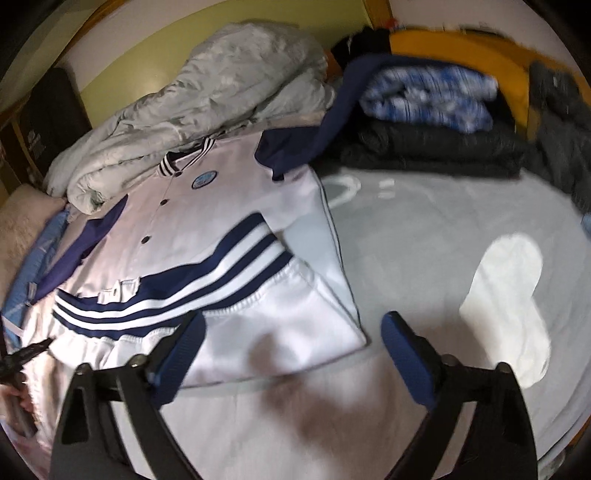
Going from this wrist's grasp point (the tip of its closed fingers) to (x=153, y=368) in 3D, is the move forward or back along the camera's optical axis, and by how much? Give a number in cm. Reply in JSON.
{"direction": "back", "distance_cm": 6.6}

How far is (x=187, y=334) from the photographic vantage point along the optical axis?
3.54 inches

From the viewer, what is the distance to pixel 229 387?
0.14 metres

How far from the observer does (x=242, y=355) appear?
0.16 metres

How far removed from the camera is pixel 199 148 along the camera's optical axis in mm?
551

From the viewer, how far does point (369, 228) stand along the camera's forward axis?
8.44 inches

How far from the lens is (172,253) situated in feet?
0.93

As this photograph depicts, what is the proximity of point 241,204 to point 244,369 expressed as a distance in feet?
0.73

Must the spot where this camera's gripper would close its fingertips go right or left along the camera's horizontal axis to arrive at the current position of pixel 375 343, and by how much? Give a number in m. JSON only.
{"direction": "right", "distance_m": 0.057}

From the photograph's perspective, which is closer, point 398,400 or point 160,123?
point 398,400

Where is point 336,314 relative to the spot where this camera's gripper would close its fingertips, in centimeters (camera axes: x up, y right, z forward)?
(-1.0, 2.9, 2.6)

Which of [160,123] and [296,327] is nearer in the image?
[296,327]

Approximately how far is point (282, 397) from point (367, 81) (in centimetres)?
30.4

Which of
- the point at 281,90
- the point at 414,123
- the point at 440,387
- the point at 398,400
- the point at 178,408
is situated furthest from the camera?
the point at 281,90

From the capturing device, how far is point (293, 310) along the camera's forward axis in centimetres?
16.9

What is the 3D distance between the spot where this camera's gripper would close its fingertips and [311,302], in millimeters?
41

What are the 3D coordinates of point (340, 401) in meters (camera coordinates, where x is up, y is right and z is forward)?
(-0.100, 0.030, 0.123)

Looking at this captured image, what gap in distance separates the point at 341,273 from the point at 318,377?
8.3cm

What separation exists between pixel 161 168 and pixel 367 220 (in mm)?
581

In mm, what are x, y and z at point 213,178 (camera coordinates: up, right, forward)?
(137, -154, 403)

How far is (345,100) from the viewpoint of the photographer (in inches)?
8.58

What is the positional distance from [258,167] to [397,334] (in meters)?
0.35

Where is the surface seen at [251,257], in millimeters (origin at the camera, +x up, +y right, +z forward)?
(-7, -38, 200)

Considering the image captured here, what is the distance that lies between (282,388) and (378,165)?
259 millimetres

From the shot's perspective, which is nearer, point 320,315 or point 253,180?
point 320,315

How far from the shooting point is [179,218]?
1.123ft

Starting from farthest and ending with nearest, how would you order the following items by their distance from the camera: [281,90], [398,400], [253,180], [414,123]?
[281,90]
[253,180]
[414,123]
[398,400]
